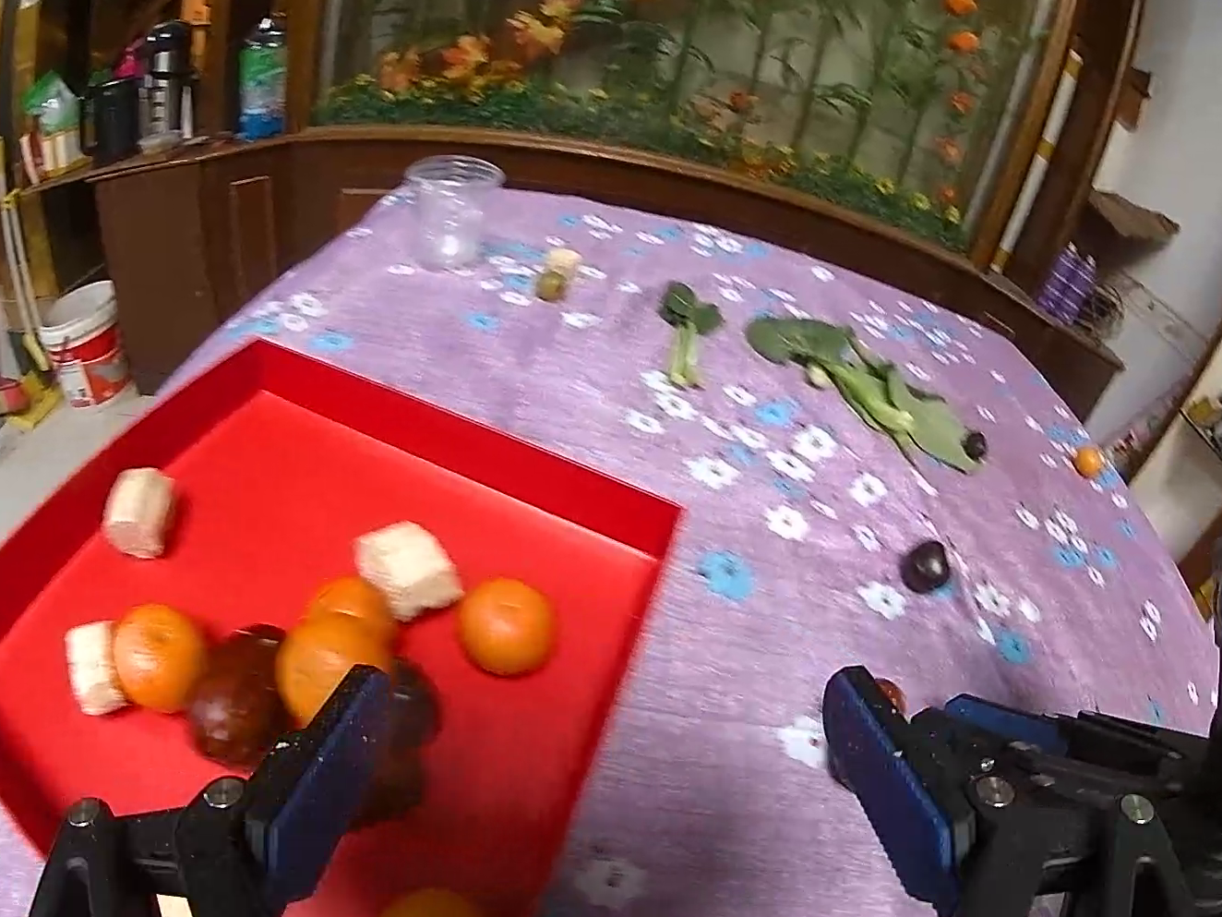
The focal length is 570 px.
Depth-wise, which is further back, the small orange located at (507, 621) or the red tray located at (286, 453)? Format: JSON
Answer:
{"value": "red tray"}
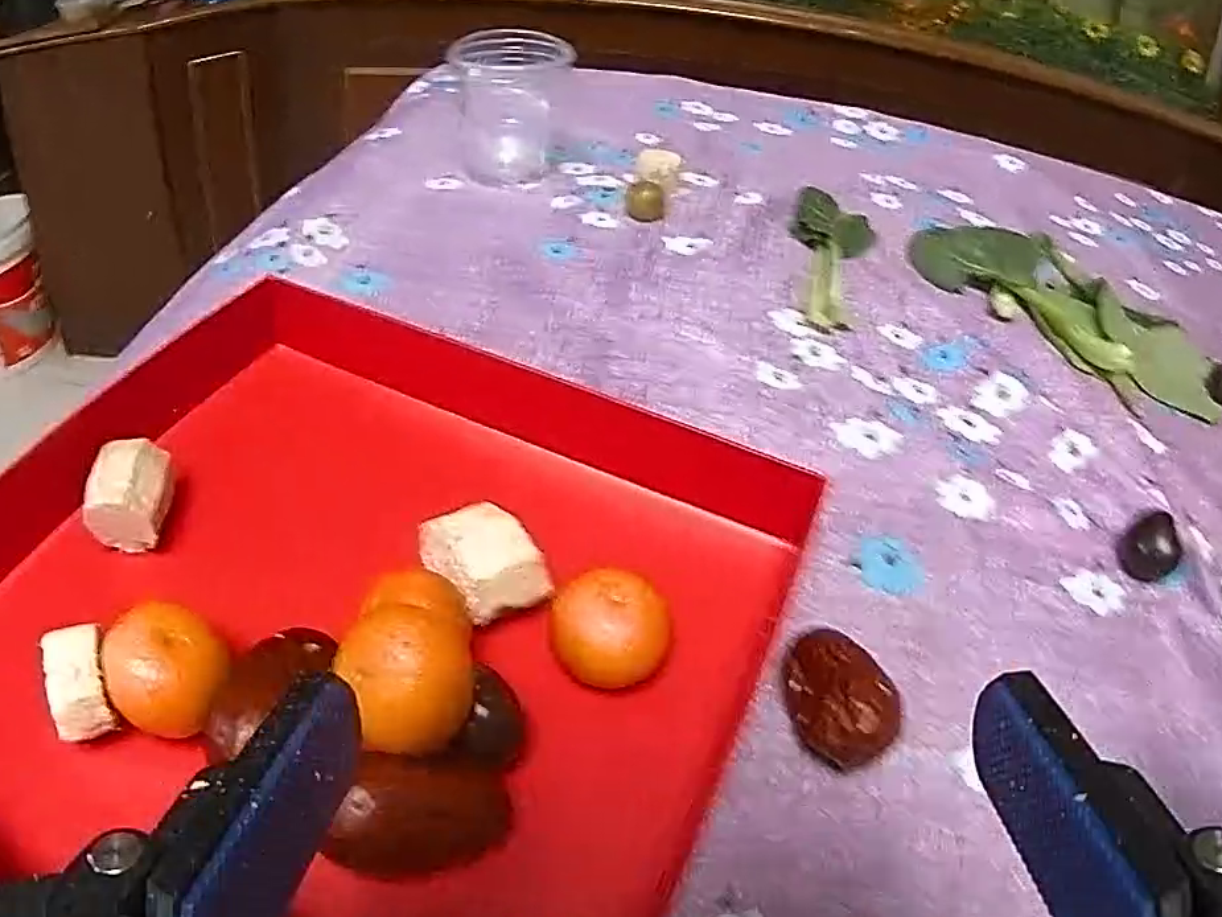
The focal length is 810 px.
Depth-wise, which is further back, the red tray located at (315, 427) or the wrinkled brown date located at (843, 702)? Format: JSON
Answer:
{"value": "red tray"}
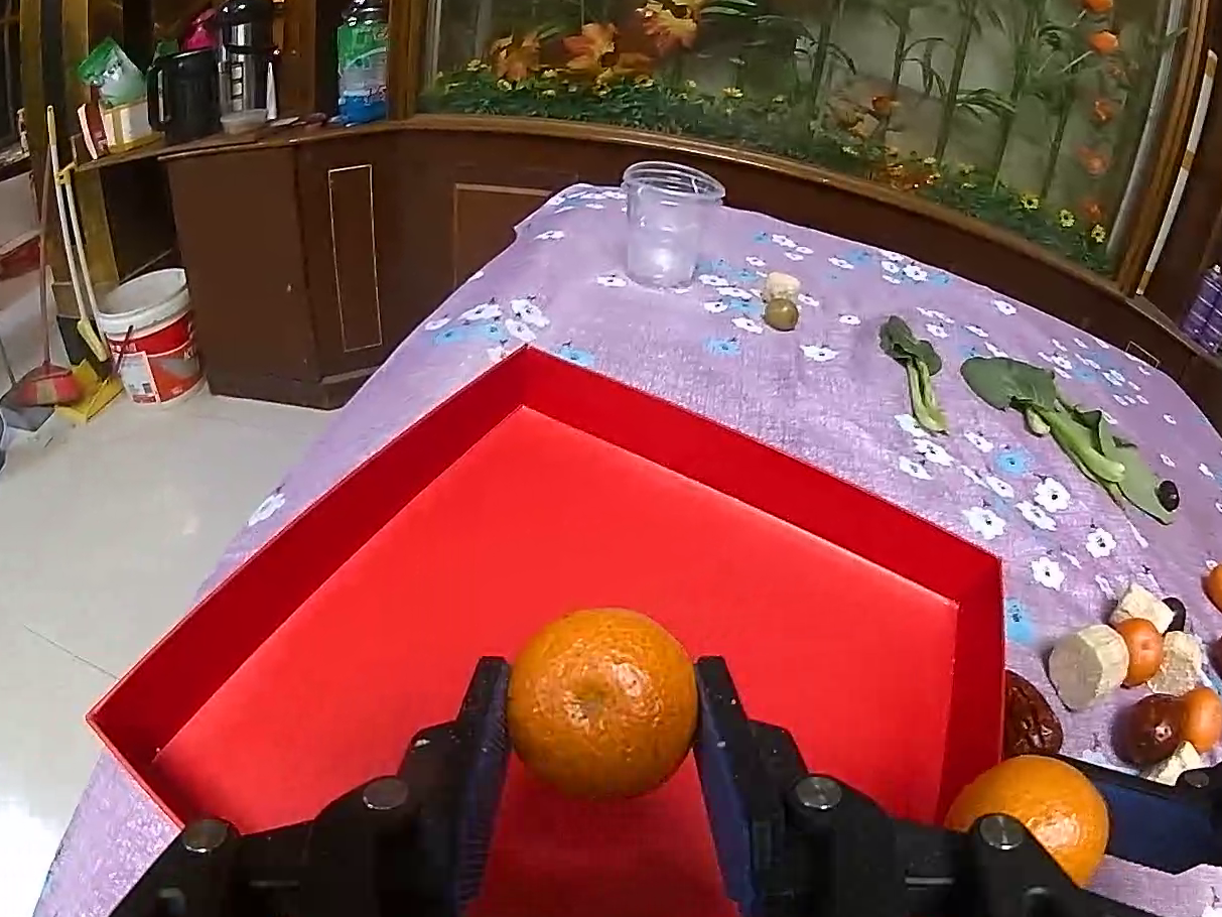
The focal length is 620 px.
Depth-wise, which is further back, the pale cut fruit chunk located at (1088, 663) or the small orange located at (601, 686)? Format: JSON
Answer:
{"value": "pale cut fruit chunk"}
